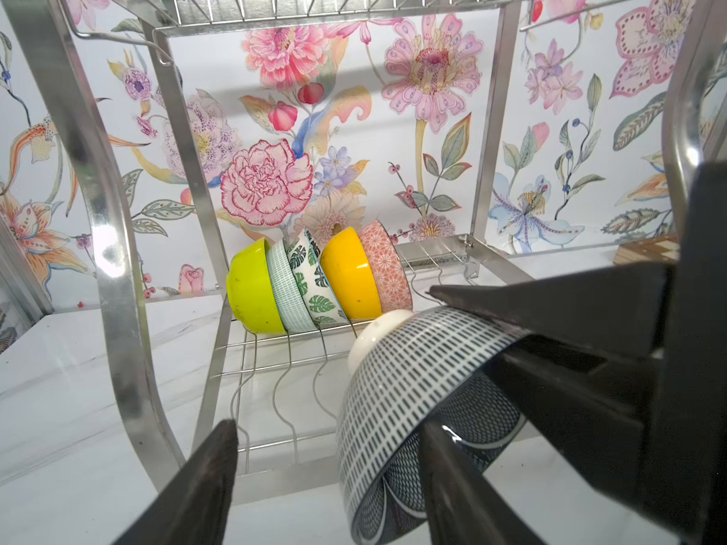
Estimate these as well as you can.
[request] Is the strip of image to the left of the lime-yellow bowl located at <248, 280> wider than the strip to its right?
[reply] no
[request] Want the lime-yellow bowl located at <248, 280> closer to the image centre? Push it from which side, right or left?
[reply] left
